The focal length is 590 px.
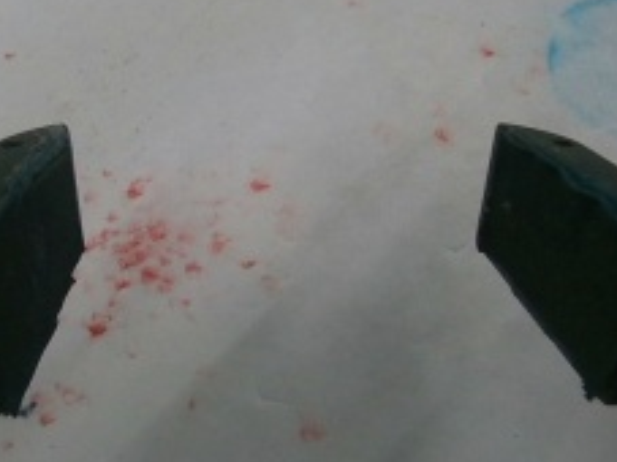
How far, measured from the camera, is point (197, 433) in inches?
4.67

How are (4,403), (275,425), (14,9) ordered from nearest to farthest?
(4,403) < (275,425) < (14,9)

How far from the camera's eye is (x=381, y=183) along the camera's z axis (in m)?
0.14

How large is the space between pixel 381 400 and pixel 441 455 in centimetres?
1.4

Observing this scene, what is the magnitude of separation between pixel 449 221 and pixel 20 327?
91mm

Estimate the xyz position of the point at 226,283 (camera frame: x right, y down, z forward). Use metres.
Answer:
(-0.019, 0.012, 0.133)

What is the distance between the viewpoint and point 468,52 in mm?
155

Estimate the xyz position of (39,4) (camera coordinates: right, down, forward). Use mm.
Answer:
(-91, -77, 189)

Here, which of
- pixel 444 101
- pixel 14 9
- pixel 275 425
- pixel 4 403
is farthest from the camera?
pixel 14 9

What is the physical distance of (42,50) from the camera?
0.18 meters

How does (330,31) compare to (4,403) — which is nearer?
(4,403)

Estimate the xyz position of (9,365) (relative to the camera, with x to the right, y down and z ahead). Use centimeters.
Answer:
(-4.1, 1.8, 7.7)

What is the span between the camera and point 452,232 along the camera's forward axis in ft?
0.44

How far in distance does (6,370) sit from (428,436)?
0.247 feet

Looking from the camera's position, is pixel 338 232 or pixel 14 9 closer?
pixel 338 232

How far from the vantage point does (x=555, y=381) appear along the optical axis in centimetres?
11.6

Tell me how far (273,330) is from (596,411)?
0.203ft

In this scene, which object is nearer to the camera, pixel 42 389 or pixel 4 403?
pixel 4 403

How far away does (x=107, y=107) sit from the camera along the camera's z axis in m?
0.16

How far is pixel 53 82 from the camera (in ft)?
0.56

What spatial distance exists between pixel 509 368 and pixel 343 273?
0.123 ft

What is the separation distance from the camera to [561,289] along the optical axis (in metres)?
0.09

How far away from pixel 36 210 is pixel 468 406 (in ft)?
0.28
